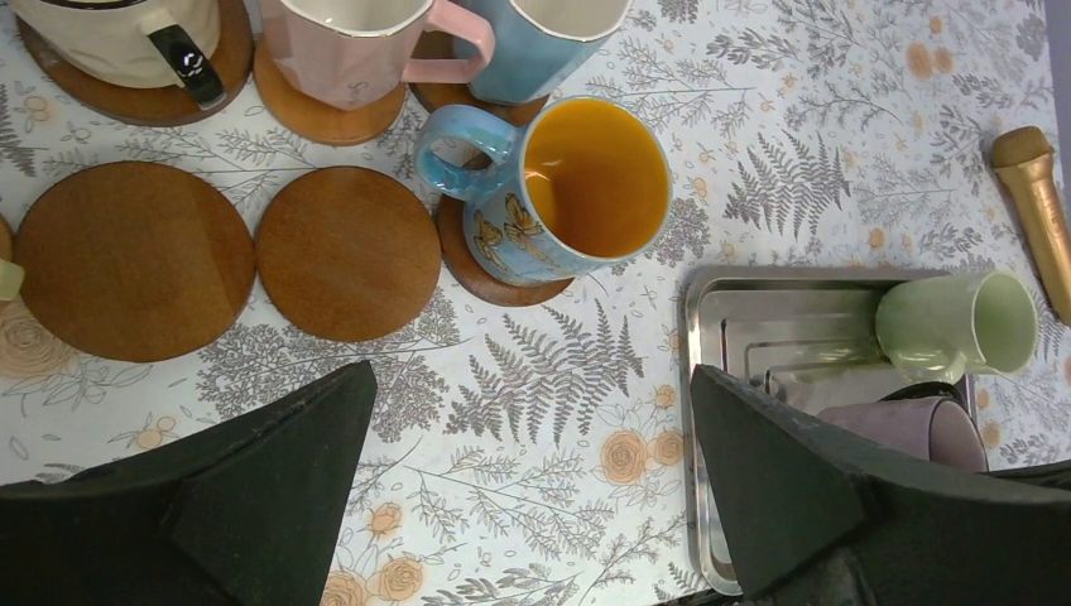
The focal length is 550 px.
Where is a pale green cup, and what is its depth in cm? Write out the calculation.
Pixel: (957, 321)
Edge pixels: (948, 275), (965, 373)
Apparent span = sqrt((965 - 948)^2 + (373 - 275)^2) = 99 px
Physical span ≈ 8.5 cm
Distance from the camera = focal length * physical span / apparent span = 550 * 8.5 / 99 = 47.2 cm
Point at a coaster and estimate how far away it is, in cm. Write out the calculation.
Pixel: (135, 255)
Edge pixels: (134, 162), (134, 361)
Apparent span = 361 - 162 = 199 px
Physical span ≈ 10.9 cm
Distance from the camera = focal length * physical span / apparent span = 550 * 10.9 / 199 = 30.1 cm
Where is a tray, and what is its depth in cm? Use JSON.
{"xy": [778, 321], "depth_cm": 46.8}
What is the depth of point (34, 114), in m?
0.288
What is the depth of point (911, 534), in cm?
6.2
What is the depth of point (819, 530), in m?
0.082
